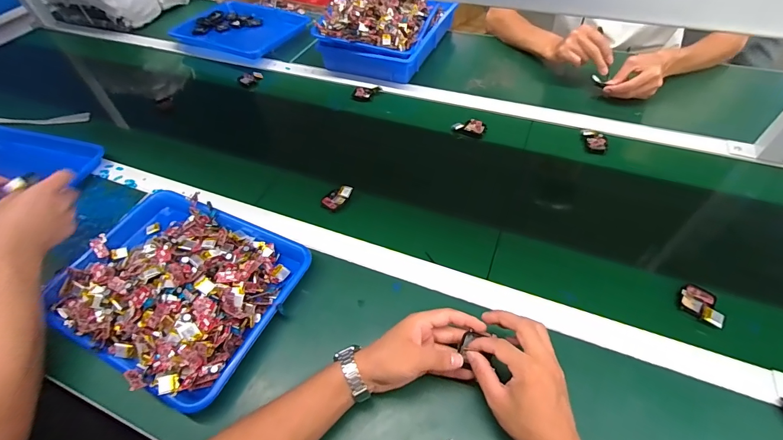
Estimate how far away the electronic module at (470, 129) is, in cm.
75.6
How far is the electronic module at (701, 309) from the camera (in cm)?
49.5
